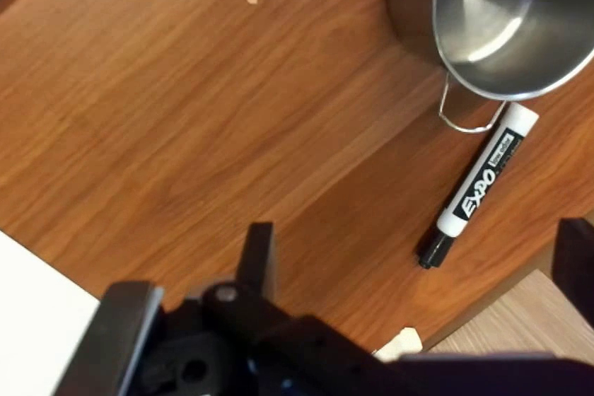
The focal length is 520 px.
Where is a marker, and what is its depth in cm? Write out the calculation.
Location: (520, 118)
Endpoints: (422, 266), (526, 107)
Size in the image = sqrt((526 - 422)^2 + (266 - 107)^2) = 190 px
Real size: about 12.1 cm
Depth = focal length * real size / size in the image = 520 * 12.1 / 190 = 33.1 cm
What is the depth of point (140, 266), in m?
0.314
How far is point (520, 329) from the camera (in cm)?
35.9
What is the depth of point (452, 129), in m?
0.321
